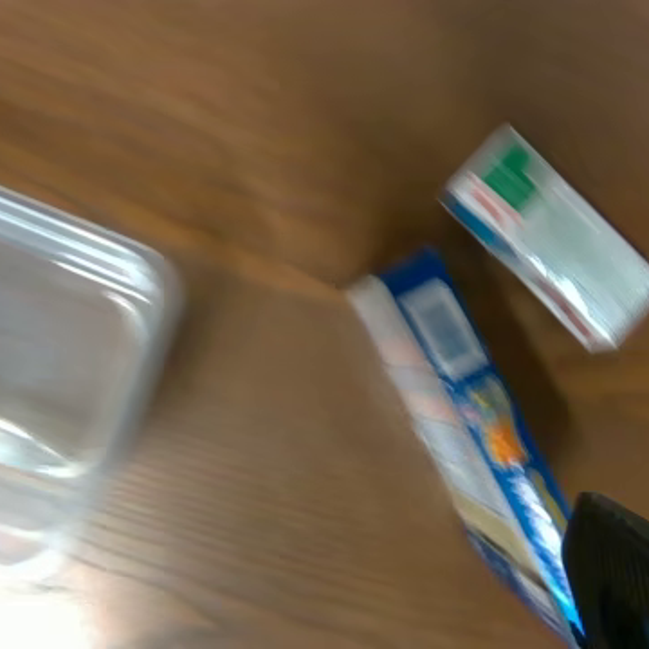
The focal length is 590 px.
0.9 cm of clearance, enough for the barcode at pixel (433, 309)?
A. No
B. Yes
A
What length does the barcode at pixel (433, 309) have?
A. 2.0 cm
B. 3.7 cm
B
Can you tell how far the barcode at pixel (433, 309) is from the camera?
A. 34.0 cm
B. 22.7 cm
B
